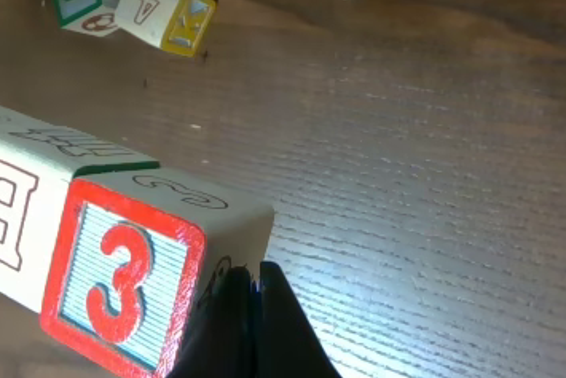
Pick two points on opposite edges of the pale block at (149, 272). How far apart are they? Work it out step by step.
Physical size ≈ 4.0 cm
Edge pixels: (116, 374), (183, 173)
Size in the image = √((183 − 116)² + (374 − 173)²) = 212 px
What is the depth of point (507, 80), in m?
0.195
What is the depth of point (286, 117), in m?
0.235
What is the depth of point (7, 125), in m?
0.114
